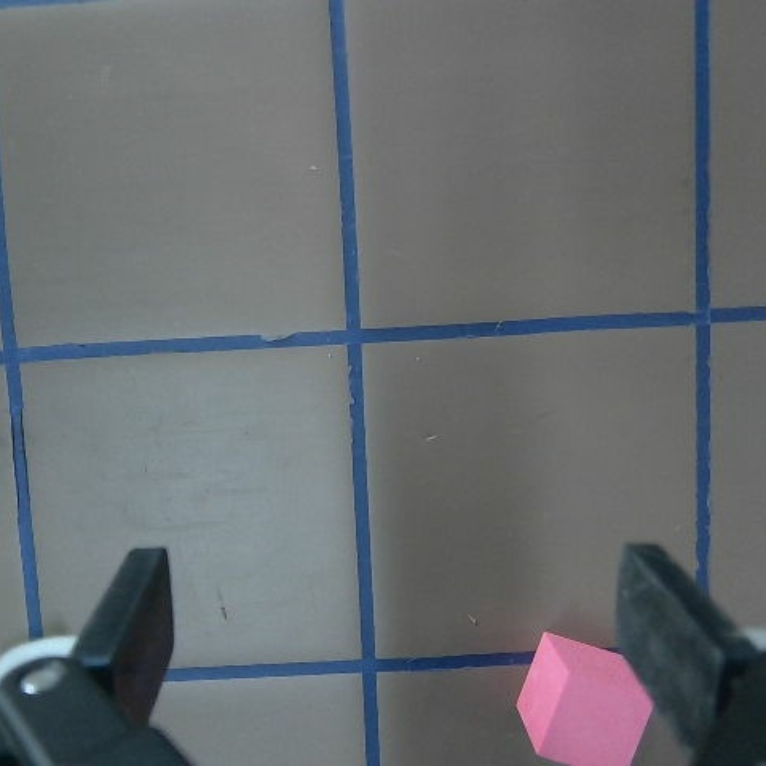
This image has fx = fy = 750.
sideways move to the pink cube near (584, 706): 13 cm right.
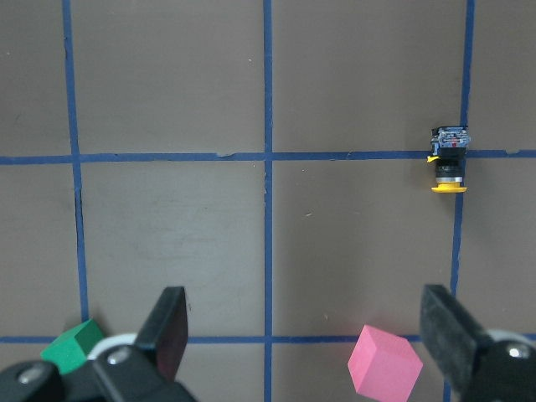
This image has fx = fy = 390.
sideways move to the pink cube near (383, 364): 11 cm right.
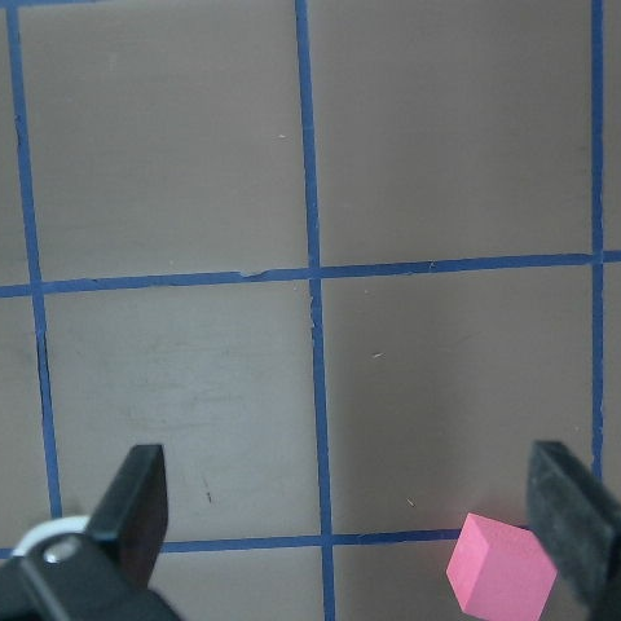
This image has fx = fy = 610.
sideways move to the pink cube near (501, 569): 13 cm right.
